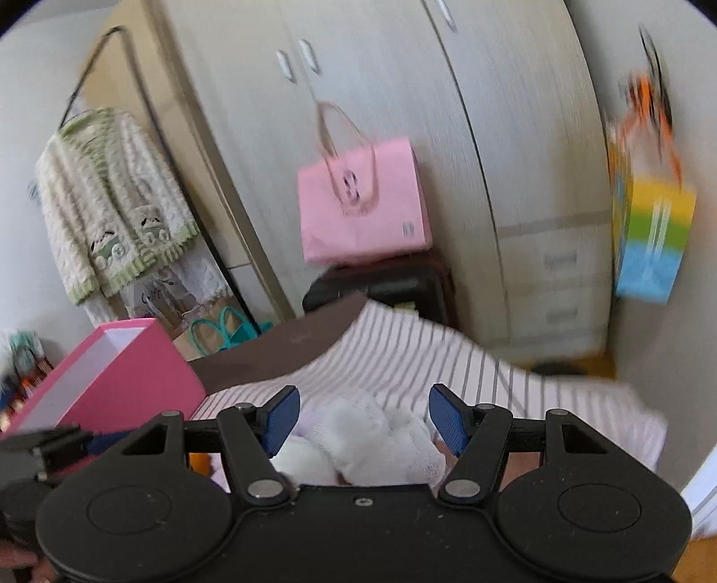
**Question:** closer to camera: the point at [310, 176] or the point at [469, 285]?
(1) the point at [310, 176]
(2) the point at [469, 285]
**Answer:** (1) the point at [310, 176]

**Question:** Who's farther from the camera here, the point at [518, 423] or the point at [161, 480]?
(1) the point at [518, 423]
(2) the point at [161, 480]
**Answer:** (1) the point at [518, 423]

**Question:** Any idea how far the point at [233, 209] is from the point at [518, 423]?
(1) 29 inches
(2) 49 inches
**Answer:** (2) 49 inches

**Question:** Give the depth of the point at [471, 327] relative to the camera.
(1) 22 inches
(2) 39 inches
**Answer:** (2) 39 inches

